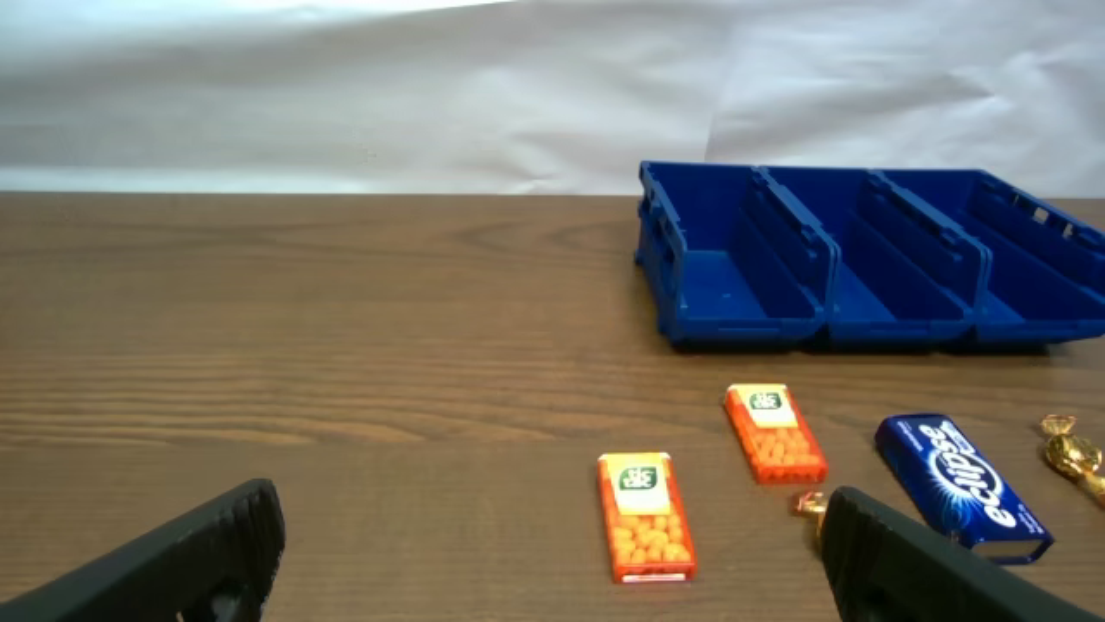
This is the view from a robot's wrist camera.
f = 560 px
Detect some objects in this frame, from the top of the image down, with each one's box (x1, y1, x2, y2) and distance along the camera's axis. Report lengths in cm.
- blue plastic bin: [635, 162, 837, 346]; 49.8 cm
- blue plastic bin: [767, 166, 989, 347]; 41.2 cm
- blue plastic bin: [884, 171, 1105, 344]; 40.2 cm
- orange tic tac box: [725, 384, 827, 484]; 30.7 cm
- blue gum pack: [875, 413, 1053, 565]; 27.0 cm
- orange tic tac box: [599, 453, 698, 582]; 26.1 cm
- gold wrapped candy: [792, 491, 829, 549]; 28.2 cm

